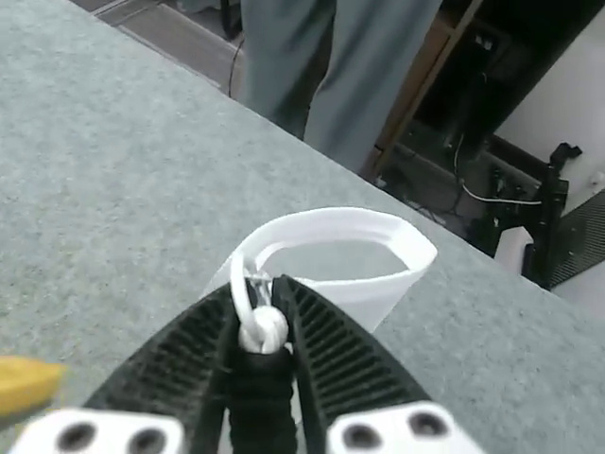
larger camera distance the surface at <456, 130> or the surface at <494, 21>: surface at <456, 130>
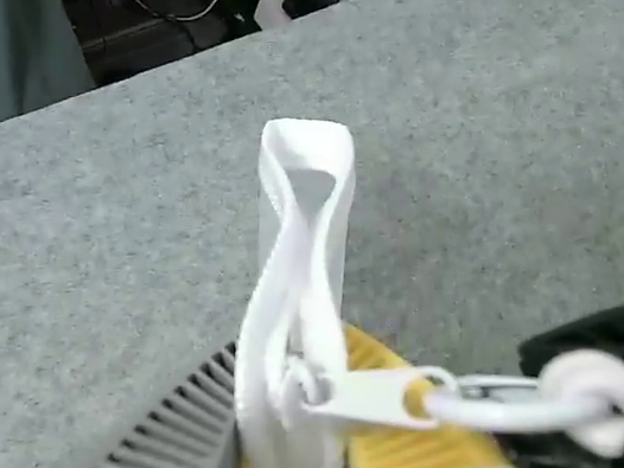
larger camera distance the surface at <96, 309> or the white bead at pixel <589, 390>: surface at <96, 309>
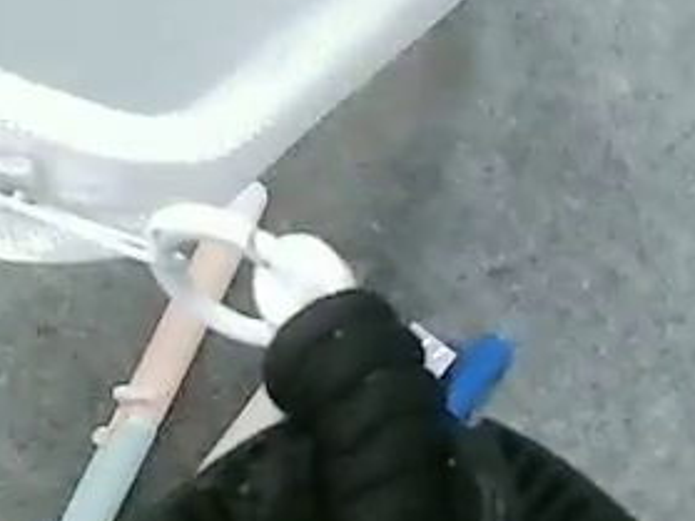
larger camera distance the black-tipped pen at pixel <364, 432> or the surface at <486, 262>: surface at <486, 262>
